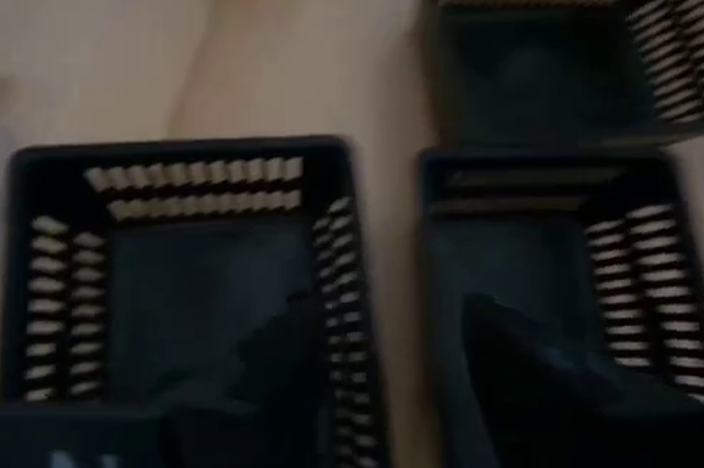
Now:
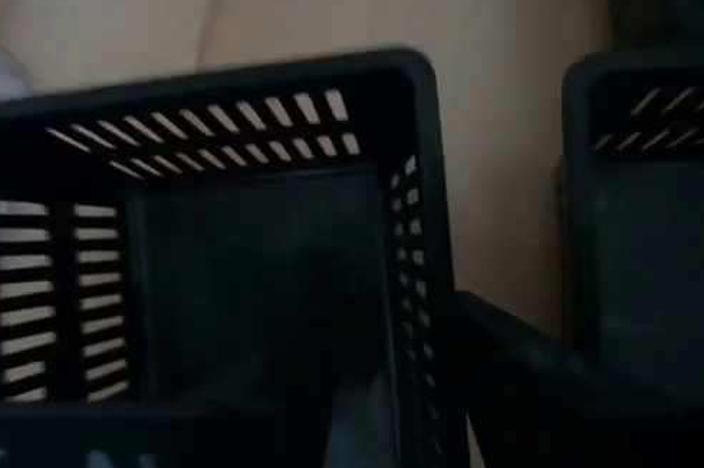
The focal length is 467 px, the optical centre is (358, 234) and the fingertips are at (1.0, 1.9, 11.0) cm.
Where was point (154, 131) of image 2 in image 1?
[154, 178]
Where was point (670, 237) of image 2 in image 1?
[484, 273]
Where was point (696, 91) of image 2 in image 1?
[492, 174]
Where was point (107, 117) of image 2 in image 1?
[126, 163]
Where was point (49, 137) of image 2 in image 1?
[82, 176]
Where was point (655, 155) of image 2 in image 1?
[468, 217]
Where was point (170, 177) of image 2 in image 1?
[145, 219]
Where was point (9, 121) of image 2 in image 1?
[66, 162]
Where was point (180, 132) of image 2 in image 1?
[172, 181]
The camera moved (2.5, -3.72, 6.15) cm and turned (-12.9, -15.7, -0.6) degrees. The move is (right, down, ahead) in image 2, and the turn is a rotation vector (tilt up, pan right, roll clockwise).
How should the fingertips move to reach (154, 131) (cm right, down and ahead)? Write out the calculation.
Same point in image 1: (154, 178)
Lens distortion: small
Without the rotation = (154, 178) rotated by (12.9, 15.7, 0.6) degrees = (288, 73)
Shift in x = 288 - 154 = 134 px
Pixels from centre = 288 - 358 = -70 px
Depth = (focal length × move right - pixels from centre × move ahead) / shift = (467 × 2.5 - (-70) × 6.15) / 134 = (1167.5 - (-430.5)) / 134 = 1598 / 134 = 11.9 cm
Right of the camera = (x - centre x) × depth / focal length = (154 - 358) × 11.9 / 467 = -5.2 cm
Down from the camera = (y - centre y) × depth / focal length = (131 - 234) × 11.9 / 467 = -2.6 cm
From the fingertips = (right, down, depth) - fingertips = (-5.2, -2.6, 11.9) - (1.0, 1.9, 11.0) = (-6.2, -4.5, 0.9) cm
Between the fingers? no
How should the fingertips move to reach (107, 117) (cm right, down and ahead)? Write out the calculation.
Same point in image 1: (126, 163)
Lens distortion: small
Without the rotation = (126, 163) rotated by (12.9, 15.7, 0.6) degrees = (263, 59)
Shift in x = 263 - 107 = 156 px
Pixels from centre = 263 - 358 = -95 px
Depth = (focal length × move right - pixels from centre × move ahead) / shift = (467 × 2.5 - (-95) × 6.15) / 156 = (1167.5 - (-584.25)) / 156 = 1751.75 / 156 = 11.2 cm
Right of the camera = (x - centre x) × depth / focal length = (107 - 358) × 11.2 / 467 = -6.0 cm
Down from the camera = (y - centre y) × depth / focal length = (117 - 234) × 11.2 / 467 = -2.8 cm
From the fingertips = (right, down, depth) - fingertips = (-6.0, -2.8, 11.2) - (1.0, 1.9, 11.0) = (-7.0, -4.7, 0.2) cm
Between the fingers? no
